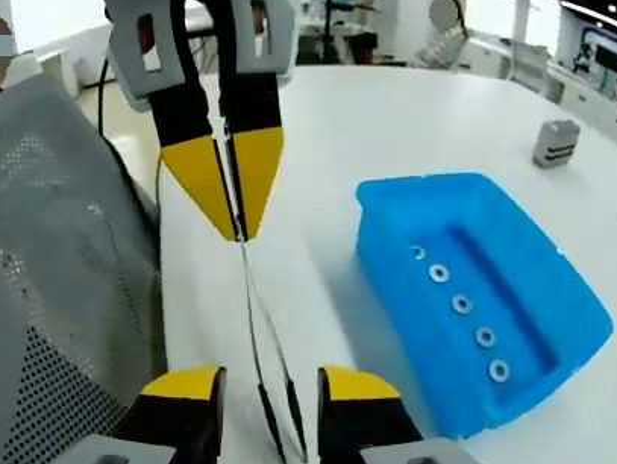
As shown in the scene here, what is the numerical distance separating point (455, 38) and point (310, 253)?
6.761 ft

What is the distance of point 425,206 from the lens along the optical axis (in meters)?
0.230

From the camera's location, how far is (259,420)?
14.0 cm

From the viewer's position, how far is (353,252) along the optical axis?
0.234 metres

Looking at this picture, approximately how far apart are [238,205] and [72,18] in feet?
15.885

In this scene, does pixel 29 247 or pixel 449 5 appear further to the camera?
pixel 449 5

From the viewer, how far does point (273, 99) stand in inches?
4.71

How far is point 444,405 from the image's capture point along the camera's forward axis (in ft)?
0.427

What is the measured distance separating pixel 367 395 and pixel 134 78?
0.136m

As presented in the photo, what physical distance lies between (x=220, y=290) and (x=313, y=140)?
0.235m

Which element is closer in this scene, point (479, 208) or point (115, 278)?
point (115, 278)

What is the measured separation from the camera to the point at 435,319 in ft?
0.449

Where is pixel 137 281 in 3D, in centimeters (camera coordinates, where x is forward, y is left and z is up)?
(20.1, 11.9, -3.7)

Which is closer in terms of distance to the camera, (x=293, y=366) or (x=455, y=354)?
(x=455, y=354)

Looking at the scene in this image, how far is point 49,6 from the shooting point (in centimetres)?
238.1

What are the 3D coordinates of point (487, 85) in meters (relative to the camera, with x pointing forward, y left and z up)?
(0.767, -0.542, 0.413)

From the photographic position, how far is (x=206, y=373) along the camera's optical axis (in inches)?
3.55
